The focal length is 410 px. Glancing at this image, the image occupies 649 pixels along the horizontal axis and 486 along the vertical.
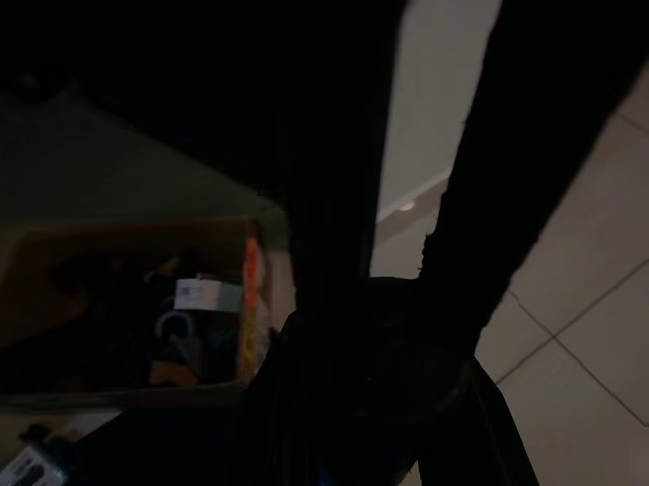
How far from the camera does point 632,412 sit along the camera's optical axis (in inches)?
24.47

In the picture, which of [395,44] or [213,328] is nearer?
[395,44]

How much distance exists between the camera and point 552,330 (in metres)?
0.719

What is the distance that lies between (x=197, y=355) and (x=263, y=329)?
127 millimetres

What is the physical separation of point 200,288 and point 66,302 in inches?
12.16

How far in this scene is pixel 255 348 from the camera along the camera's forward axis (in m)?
0.639

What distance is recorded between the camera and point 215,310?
72.2 centimetres

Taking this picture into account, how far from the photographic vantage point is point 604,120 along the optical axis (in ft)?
0.198

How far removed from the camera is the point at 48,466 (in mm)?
664

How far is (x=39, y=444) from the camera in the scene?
0.690 metres

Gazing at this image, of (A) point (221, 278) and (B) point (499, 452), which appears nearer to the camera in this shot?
(B) point (499, 452)

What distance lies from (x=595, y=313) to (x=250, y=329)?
23.58 inches

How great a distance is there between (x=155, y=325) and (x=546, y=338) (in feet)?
2.257

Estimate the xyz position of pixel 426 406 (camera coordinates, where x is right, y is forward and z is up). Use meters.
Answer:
(0.016, 0.065, -0.027)

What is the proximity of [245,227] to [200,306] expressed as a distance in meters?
0.161

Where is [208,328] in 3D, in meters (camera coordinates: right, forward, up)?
(-0.206, 0.726, -0.164)

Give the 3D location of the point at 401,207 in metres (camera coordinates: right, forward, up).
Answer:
(0.168, 0.899, 0.065)

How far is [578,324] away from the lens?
2.338ft

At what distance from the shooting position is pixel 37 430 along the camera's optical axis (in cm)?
71.4

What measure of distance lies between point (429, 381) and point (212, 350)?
0.697 metres

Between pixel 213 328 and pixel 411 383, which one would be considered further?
pixel 213 328
